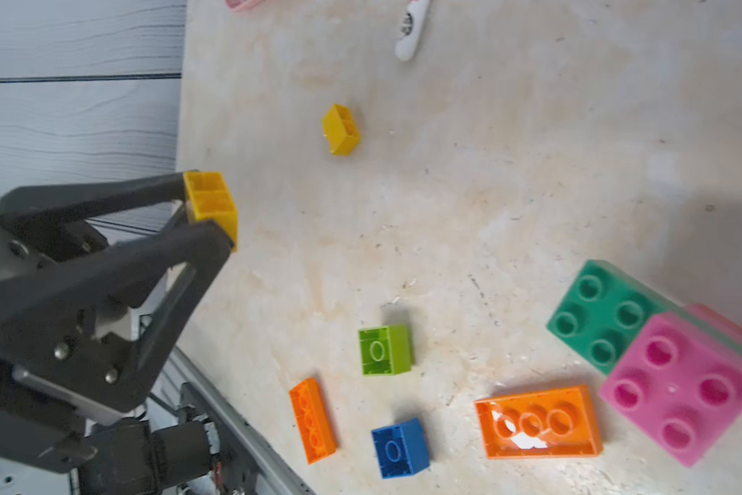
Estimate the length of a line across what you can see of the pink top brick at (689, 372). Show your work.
Physical span ≈ 3.7 cm
Edge pixels: (643, 430), (717, 340)
Span in pixels = √((717 - 643)² + (430 - 340)²) = 117 px
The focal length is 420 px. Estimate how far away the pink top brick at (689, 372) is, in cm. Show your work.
Depth = focal length × physical span / span in pixels = 420 × 3.7 / 117 = 13.3 cm
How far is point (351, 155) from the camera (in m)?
0.299
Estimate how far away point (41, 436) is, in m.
0.153
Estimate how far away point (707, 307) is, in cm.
17.4
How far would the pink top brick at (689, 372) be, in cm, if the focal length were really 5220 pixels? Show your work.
Depth = focal length × physical span / span in pixels = 5220 × 3.7 / 117 = 165.1 cm
